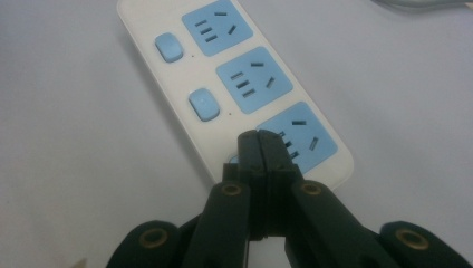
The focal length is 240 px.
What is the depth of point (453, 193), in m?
0.158
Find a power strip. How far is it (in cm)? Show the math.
Pixel: (233, 92)
Edges: (183, 126), (279, 57)
Apparent size = √((279 − 183)² + (126 − 57)²) = 118 px
Physical size ≈ 7.0 cm
Distance from the camera = focal length × physical size / apparent size = 240 × 7.0 / 118 = 14.2 cm
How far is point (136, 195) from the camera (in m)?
0.146
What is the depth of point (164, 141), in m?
0.157
